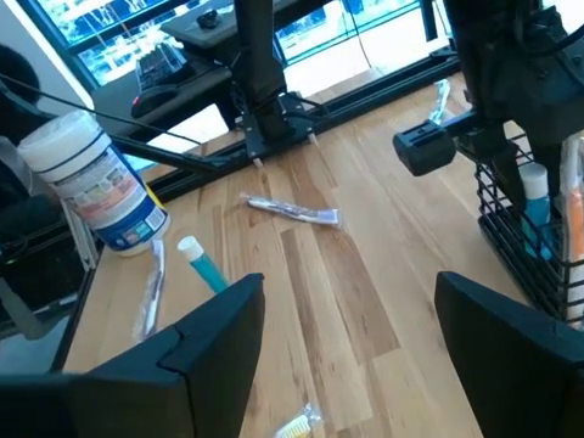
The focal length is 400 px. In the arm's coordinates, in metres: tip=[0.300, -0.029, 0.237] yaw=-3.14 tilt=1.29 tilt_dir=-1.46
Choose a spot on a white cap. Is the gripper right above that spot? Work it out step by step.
White cap: at (533, 178)
Where the gripper would land: below the image
Offset right in the image ≈ 0.115 m
Offset up in the image ≈ 0.185 m
Image right, in the arm's axes = (cos(yaw), sin(yaw)) = (cos(-3.14), sin(-3.14)) = (-1.000, -0.002)
Image up, in the arm's axes = (-sin(yaw), cos(yaw)) = (0.002, -1.000)
Move = offset right × image right + offset up × image up = 0.115 × (-1.000, -0.002) + 0.185 × (0.002, -1.000) = (-0.115, -0.185) m
Goal = tip + move = (0.300, -0.029) + (-0.115, -0.185) = (0.185, -0.214) m
Length of the move = √((-0.115)² + (-0.185)²) = 0.218 m
Lined up (within 0.02 m)? 0.218 ≥ 0.02, so no
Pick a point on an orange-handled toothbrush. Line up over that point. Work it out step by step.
Orange-handled toothbrush: at (577, 231)
Where the gripper would land: below the image
Offset right in the image ≈ 0.118 m
Offset up in the image ≈ 0.124 m
Image right, in the arm's axes = (cos(yaw), sin(yaw)) = (cos(-3.14), sin(-3.14)) = (-1.000, -0.002)
Image up, in the arm's axes = (-sin(yaw), cos(yaw)) = (0.002, -1.000)
Move = offset right × image right + offset up × image up = 0.118 × (-1.000, -0.002) + 0.124 × (0.002, -1.000) = (-0.118, -0.124) m
Goal = tip + move = (0.300, -0.029) + (-0.118, -0.124) = (0.182, -0.153) m
Length of the move = √((-0.118)² + (-0.124)²) = 0.171 m
Already lined up (within 0.02 m)? 0.171 ≥ 0.02, so no
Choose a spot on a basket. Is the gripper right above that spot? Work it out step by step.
Basket: at (580, 267)
Where the gripper would land: below the image
Offset right in the image ≈ 0.115 m
Offset up in the image ≈ 0.113 m
Image right, in the arm's axes = (cos(yaw), sin(yaw)) = (cos(-3.14), sin(-3.14)) = (-1.000, -0.002)
Image up, in the arm's axes = (-sin(yaw), cos(yaw)) = (0.002, -1.000)
Move = offset right × image right + offset up × image up = 0.115 × (-1.000, -0.002) + 0.113 × (0.002, -1.000) = (-0.115, -0.113) m
Goal = tip + move = (0.300, -0.029) + (-0.115, -0.113) = (0.185, -0.142) m
Length of the move = √((-0.115)² + (-0.113)²) = 0.161 m
Lined up (within 0.02 m)? 0.161 ≥ 0.02, so no
